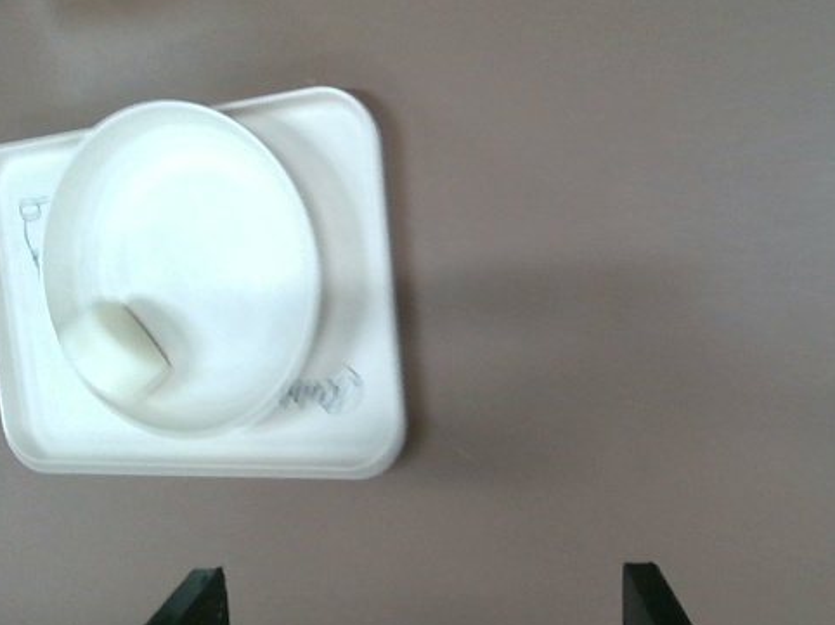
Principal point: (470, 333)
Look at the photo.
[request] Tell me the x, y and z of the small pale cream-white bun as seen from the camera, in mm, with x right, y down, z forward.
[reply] (-220, 15, 415)
